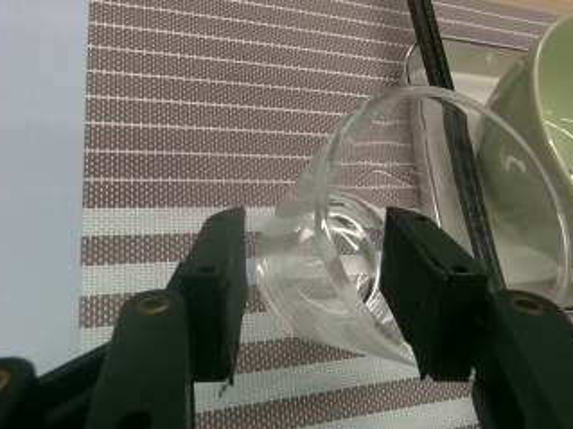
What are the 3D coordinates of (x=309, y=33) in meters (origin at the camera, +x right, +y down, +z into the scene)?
(0.013, -0.100, 0.213)

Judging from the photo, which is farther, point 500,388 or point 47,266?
point 47,266

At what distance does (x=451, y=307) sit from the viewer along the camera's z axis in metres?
0.07

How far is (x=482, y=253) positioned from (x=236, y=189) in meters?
0.12

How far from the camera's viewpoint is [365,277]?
17.8 cm

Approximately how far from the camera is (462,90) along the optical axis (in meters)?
0.23

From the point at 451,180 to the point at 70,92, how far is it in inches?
6.90

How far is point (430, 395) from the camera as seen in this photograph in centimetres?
17.2

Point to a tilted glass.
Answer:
(354, 196)

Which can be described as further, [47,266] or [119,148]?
[119,148]

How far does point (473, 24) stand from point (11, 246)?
29.4cm

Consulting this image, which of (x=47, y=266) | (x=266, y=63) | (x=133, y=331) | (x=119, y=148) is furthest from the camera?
(x=266, y=63)

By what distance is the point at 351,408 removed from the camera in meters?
0.16

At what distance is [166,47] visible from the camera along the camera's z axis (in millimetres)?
181

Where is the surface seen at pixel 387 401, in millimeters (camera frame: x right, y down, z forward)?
(43, 79, 165)

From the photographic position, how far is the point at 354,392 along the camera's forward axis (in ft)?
0.53

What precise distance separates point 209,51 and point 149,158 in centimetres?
6.5

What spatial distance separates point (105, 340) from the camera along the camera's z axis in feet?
0.45
